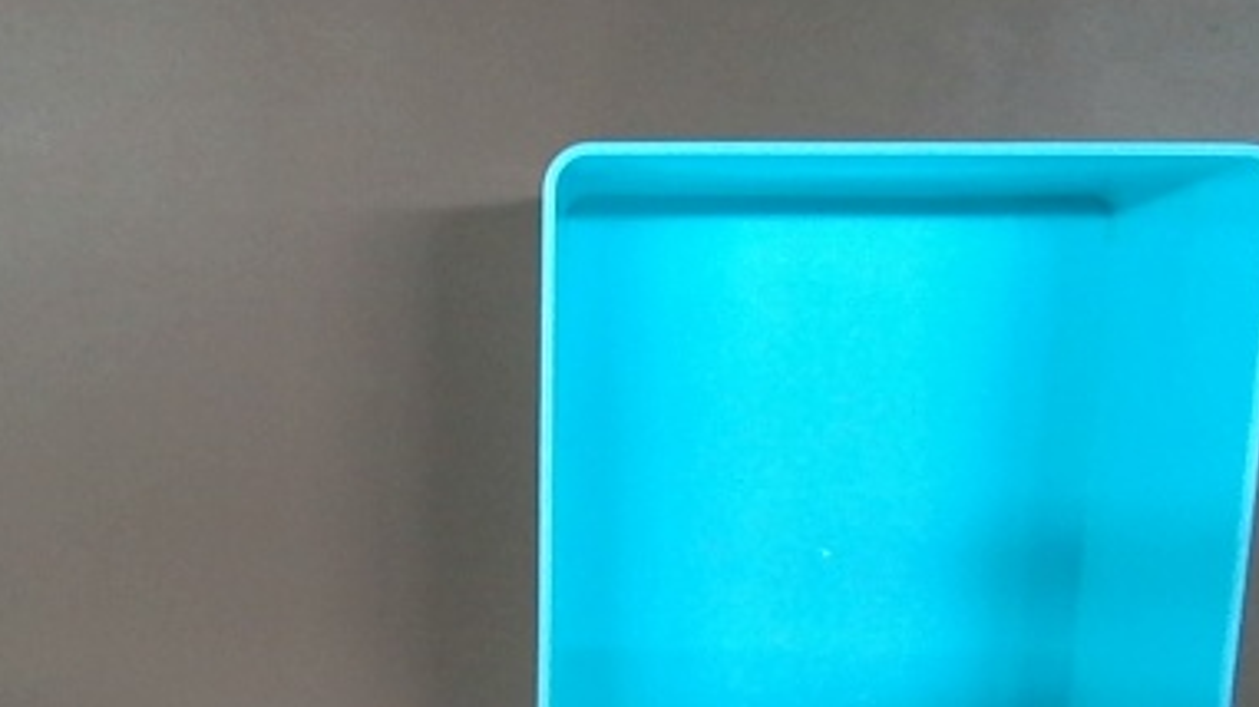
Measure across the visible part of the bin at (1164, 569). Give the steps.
Actual size ≈ 23.4 cm
Edges: (541, 583), (1242, 597)
Apparent size = √((1242 - 541)² + (597 - 583)²) = 701 px
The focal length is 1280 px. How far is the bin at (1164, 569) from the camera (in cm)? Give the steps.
Depth = focal length · actual size / apparent size = 1280 · 23.4 / 701 = 42.7 cm
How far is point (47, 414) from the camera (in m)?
0.494
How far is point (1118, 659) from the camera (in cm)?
45.9
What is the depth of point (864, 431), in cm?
48.4
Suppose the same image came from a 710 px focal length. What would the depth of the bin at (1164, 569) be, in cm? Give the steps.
Depth = focal length · actual size / apparent size = 710 · 23.4 / 701 = 23.7 cm
